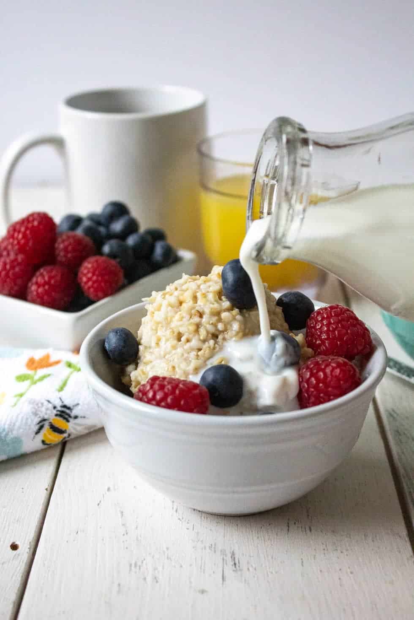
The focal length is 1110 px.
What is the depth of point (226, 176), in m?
0.66
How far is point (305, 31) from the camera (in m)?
0.83
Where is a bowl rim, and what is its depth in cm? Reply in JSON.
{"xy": [221, 419], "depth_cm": 40.0}
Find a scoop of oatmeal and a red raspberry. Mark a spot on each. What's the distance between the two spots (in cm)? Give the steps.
Scoop of oatmeal: at (192, 327), depth: about 45.1 cm
Red raspberry: at (174, 394), depth: about 41.3 cm
Offset in the image plane: about 2.5 cm
Depth offset = 45.1 - 41.3 = 3.8 cm
Total distance = sqrt(offset in the image plane^2 + depth offset^2) = sqrt(2.5^2 + 3.8^2) = 4.5 cm
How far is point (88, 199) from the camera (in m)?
0.72
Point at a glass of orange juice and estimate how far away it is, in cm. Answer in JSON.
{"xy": [232, 208], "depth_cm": 65.9}
